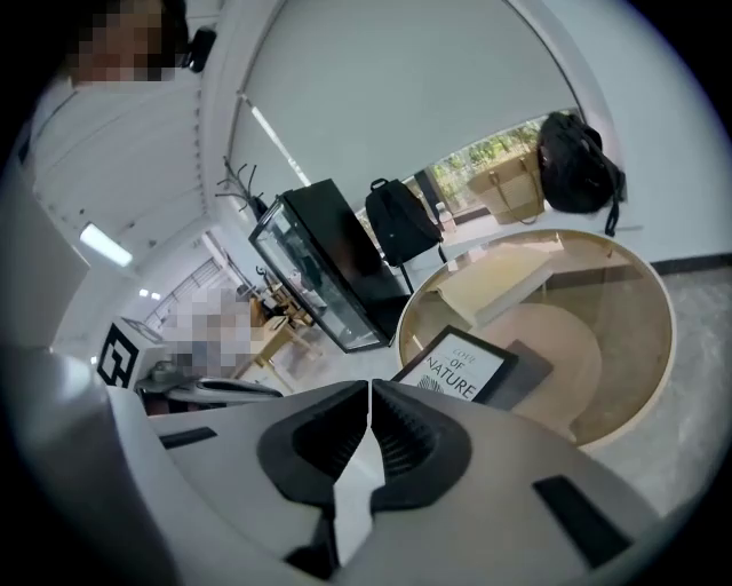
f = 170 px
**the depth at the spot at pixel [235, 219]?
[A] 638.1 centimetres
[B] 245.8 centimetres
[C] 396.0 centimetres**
[B] 245.8 centimetres

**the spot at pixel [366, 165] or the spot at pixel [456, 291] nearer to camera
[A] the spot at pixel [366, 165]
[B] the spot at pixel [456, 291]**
[B] the spot at pixel [456, 291]

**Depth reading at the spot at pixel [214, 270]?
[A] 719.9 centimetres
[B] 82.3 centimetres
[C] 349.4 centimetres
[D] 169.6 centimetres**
[C] 349.4 centimetres

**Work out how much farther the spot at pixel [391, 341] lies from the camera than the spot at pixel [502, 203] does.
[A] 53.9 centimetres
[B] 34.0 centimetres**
[A] 53.9 centimetres

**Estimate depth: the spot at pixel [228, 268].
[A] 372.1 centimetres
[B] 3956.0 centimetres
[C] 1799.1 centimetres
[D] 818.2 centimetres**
[A] 372.1 centimetres

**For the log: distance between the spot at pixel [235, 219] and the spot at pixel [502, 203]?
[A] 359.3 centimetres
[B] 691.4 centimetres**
[A] 359.3 centimetres

